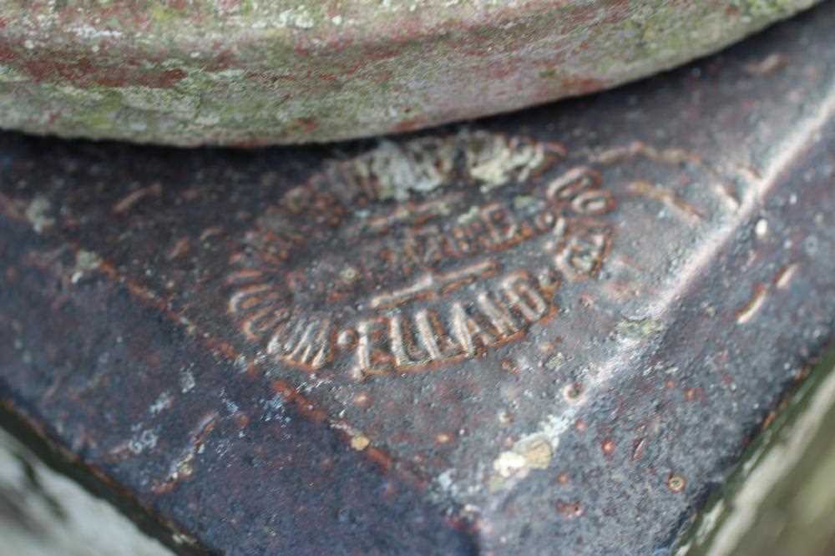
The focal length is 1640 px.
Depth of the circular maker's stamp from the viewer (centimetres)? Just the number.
26.0
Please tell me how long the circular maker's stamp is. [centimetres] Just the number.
6.3
